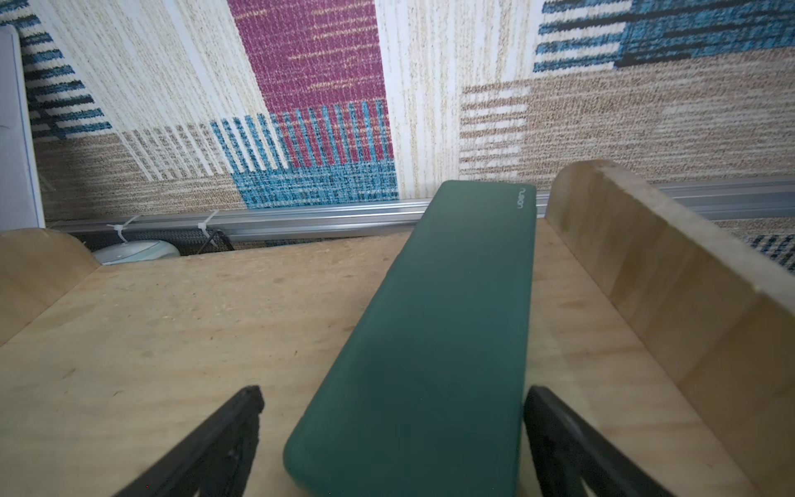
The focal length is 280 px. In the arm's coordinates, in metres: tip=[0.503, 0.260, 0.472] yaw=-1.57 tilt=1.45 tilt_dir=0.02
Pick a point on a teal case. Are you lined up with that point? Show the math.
Teal case: pixel (410, 425)
Going straight down, the gripper lands at: (396, 411)
Gap right in the image: about 0.005 m
Gap up in the image: about -0.004 m
Image right, in the arm's axes = (cos(yaw), sin(yaw)) = (cos(-1.57), sin(-1.57)) = (0.001, -1.000)
Image up, in the arm's axes = (-sin(yaw), cos(yaw)) = (1.000, 0.001)
Move = gap right * image right + gap up * image up = 0.005 * (0.001, -1.000) + (-0.004) * (1.000, 0.001) = (-0.004, -0.005) m
Target = tip + move = (0.503, 0.260) + (-0.004, -0.005) = (0.499, 0.255) m
Length of the move = sqrt((-0.004)^2 + (-0.005)^2) = 0.006 m
Lined up (within 0.02 m)? 0.006 < 0.02, so yes
